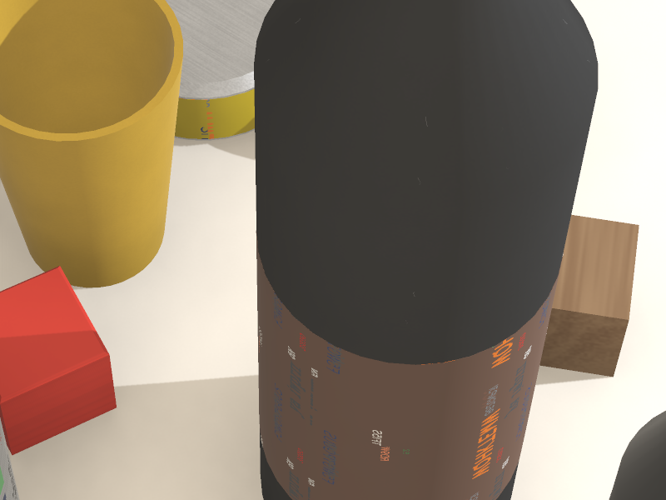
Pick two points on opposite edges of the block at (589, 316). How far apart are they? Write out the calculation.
True size ≈ 5.6 cm
Endpoints: (578, 370), (609, 220)
Size in pixels = sqrt((609 - 578)^2 + (370 - 220)^2) = 153 px
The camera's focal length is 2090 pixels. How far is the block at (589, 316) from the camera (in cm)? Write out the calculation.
Distance from the camera = focal length * true size / size in pixels = 2090 * 5.6 / 153 = 76.5 cm
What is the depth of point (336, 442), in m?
0.625
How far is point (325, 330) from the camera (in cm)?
57.4
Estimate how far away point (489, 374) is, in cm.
59.2
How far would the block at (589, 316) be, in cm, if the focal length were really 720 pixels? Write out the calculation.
Distance from the camera = focal length * true size / size in pixels = 720 * 5.6 / 153 = 26.4 cm
